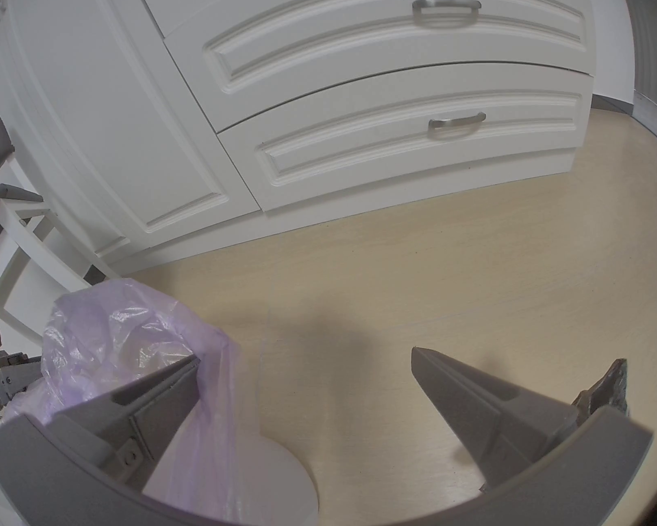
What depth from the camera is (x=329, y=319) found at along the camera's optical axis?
0.332m

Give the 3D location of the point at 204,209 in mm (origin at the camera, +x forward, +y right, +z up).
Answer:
(411, -274, 116)

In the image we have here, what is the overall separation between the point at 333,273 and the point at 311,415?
0.233 meters

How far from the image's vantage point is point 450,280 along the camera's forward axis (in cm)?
31.1

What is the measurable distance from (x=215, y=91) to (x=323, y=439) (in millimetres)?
516

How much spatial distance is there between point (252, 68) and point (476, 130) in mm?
387

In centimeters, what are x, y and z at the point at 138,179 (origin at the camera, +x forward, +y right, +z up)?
(32.9, -41.1, 17.7)

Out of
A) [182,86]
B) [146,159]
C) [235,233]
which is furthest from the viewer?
[235,233]

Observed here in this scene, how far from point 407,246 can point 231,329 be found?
362 mm

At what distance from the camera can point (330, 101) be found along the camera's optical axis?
26.5 cm

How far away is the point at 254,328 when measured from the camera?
0.357 meters

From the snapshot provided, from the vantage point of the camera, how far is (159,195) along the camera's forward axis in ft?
1.207

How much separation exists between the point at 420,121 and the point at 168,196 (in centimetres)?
52.2

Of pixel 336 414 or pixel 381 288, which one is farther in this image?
pixel 381 288

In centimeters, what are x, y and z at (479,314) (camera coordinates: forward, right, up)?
(26.6, 21.6, -7.6)

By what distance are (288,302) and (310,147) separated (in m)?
0.272

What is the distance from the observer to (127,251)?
50.9 cm

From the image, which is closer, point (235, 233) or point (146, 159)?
point (146, 159)

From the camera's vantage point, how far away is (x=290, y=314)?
35.6 cm

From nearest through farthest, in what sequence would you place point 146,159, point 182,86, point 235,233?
point 182,86, point 146,159, point 235,233

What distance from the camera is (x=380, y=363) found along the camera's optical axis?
270 millimetres

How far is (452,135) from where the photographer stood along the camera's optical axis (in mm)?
307

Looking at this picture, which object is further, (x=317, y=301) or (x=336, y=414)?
(x=317, y=301)
